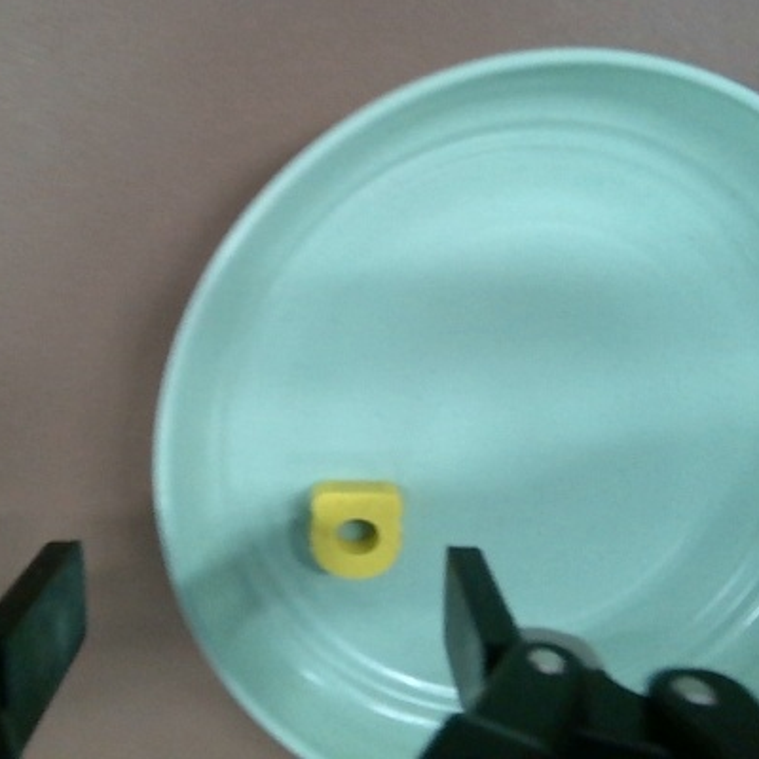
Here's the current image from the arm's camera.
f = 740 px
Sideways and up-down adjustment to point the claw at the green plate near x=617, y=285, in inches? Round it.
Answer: right by 4, up by 2
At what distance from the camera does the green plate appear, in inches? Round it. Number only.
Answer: 8
